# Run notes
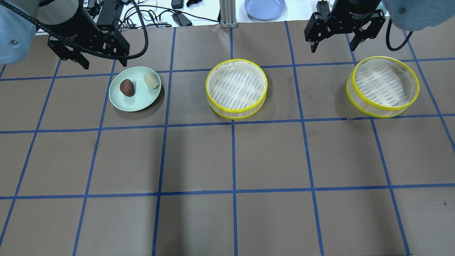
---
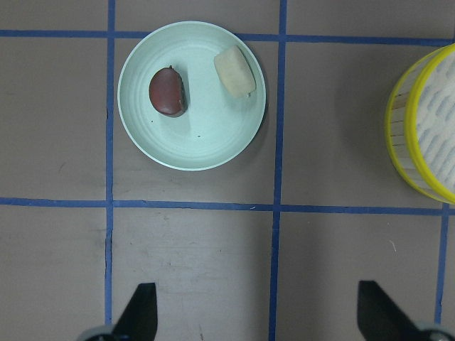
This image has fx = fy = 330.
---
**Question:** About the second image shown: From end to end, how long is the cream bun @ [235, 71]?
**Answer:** 66 millimetres

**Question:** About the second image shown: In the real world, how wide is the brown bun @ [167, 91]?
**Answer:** 47 millimetres

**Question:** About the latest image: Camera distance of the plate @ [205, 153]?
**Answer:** 466 millimetres

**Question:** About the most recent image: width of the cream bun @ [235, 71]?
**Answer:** 42 millimetres

